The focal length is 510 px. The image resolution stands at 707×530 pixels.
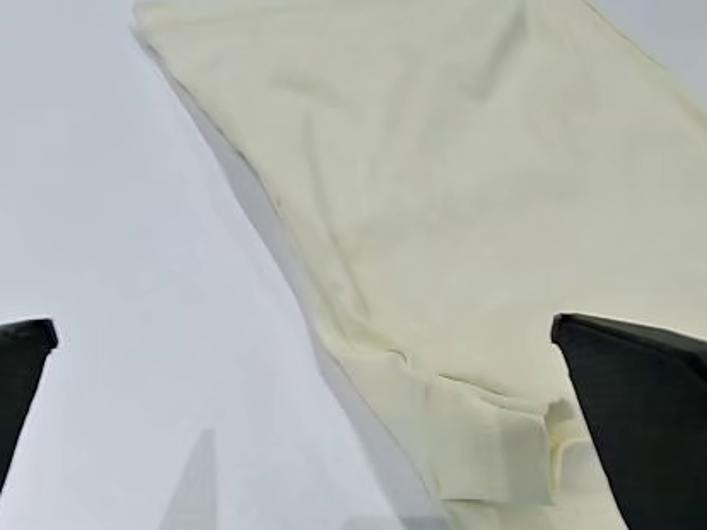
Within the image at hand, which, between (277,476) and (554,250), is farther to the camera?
(554,250)

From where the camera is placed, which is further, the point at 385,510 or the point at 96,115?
the point at 96,115

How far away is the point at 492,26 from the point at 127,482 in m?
0.364

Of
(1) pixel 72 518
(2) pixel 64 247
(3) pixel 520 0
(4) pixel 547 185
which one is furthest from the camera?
(3) pixel 520 0

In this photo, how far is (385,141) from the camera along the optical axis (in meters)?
0.284

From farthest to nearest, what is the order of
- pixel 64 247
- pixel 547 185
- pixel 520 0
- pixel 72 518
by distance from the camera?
pixel 520 0 > pixel 547 185 > pixel 64 247 > pixel 72 518

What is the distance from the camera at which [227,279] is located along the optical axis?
21.2 cm

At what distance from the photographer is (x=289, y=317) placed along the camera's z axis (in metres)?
0.206

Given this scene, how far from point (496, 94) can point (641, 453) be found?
29.4 cm

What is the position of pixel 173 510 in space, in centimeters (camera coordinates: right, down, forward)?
(-5.7, 7.8, 15.6)

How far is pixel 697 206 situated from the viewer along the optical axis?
0.306 m

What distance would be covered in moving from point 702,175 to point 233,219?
0.284 metres

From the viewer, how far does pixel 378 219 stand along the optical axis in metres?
0.248

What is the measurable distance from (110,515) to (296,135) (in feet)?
0.628

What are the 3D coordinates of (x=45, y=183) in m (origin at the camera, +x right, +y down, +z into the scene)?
(-0.131, -0.034, 0.223)

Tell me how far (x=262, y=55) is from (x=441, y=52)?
0.117 m

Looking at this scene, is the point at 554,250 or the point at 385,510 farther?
the point at 554,250

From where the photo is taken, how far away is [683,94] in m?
0.382

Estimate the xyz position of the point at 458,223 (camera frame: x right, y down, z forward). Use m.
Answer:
(0.051, -0.020, 0.258)

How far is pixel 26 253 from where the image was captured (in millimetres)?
201

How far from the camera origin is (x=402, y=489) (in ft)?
0.570

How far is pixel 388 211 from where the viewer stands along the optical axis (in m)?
0.253

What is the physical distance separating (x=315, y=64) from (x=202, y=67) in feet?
0.210
